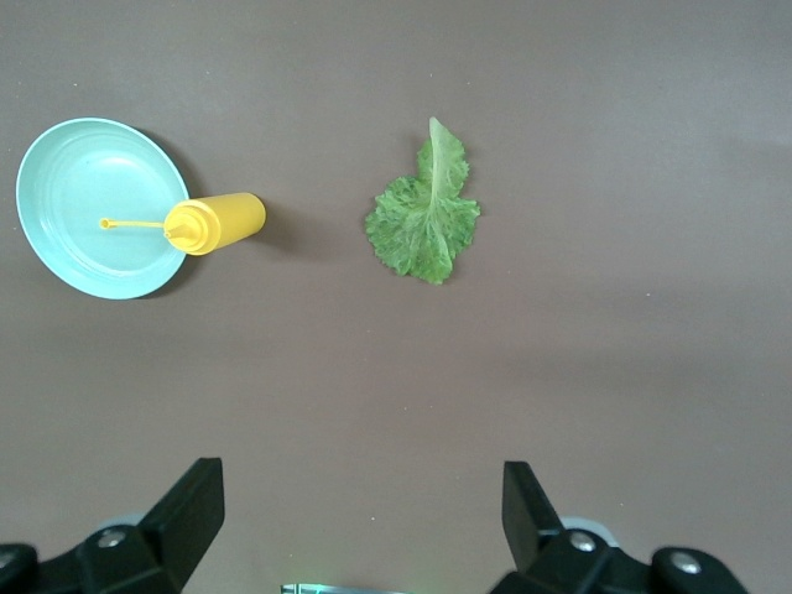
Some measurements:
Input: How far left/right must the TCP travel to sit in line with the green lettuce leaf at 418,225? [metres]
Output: 0.036 to the right
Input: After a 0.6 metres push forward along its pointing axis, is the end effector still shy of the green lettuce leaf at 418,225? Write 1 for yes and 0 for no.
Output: 0
